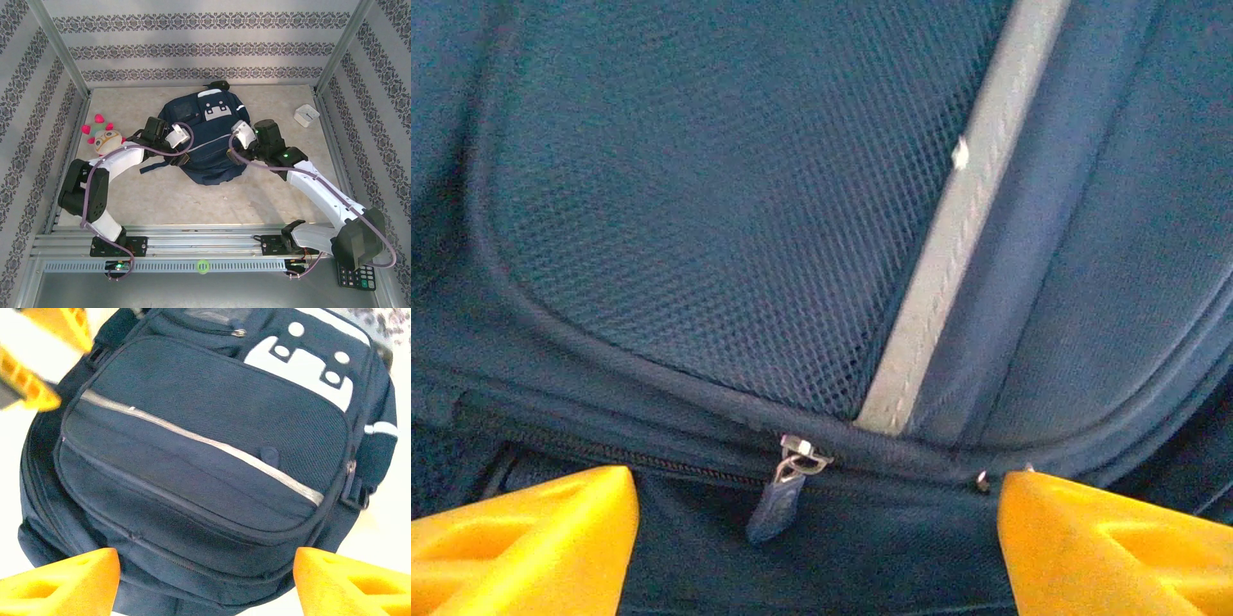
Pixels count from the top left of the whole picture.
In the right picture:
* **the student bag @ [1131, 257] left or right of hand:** right
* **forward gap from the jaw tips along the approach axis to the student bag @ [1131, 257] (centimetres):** 4
